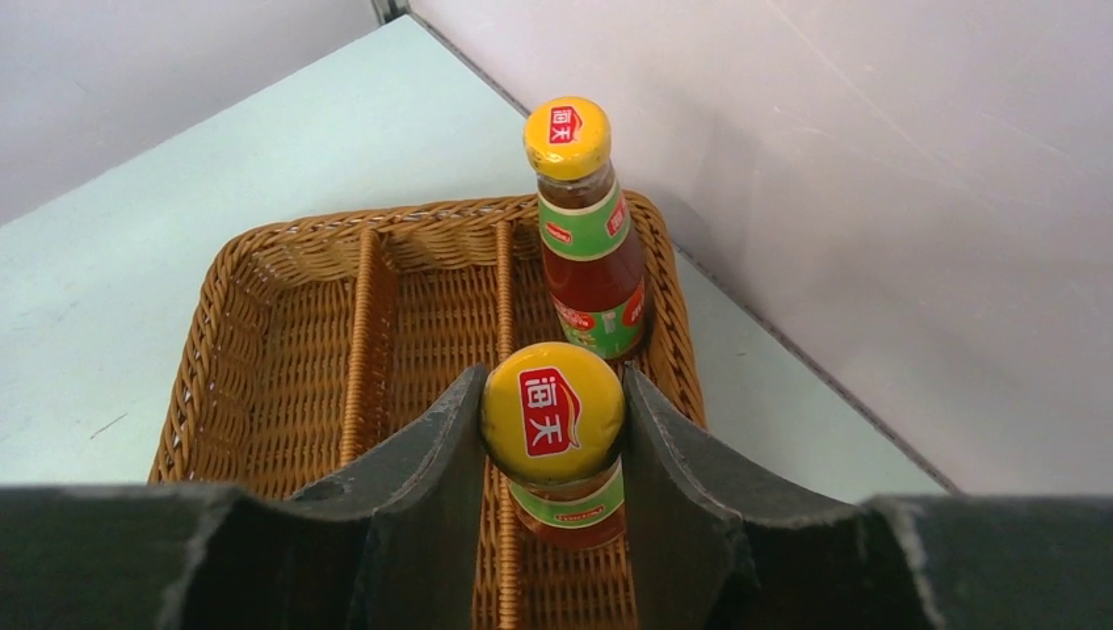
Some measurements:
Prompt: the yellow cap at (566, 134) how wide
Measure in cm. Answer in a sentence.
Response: In reality, the yellow cap at (566, 134) is 3.2 cm wide.

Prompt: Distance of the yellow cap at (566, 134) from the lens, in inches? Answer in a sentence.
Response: The camera sees the yellow cap at (566, 134) at a depth of 8.2 in.

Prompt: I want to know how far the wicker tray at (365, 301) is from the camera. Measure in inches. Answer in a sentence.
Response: From where the picture was taken, the wicker tray at (365, 301) is about 13.5 in away.

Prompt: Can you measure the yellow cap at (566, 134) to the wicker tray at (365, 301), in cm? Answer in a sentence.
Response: A straight line from the yellow cap at (566, 134) to the wicker tray at (365, 301) would be 18.8 cm long.

